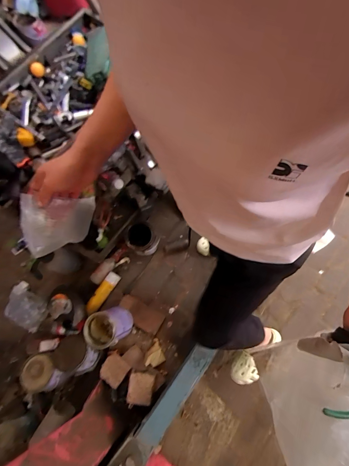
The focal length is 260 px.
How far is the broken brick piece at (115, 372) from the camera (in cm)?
117.7
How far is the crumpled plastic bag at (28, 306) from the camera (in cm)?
133.5
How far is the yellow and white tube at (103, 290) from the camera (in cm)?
131.9
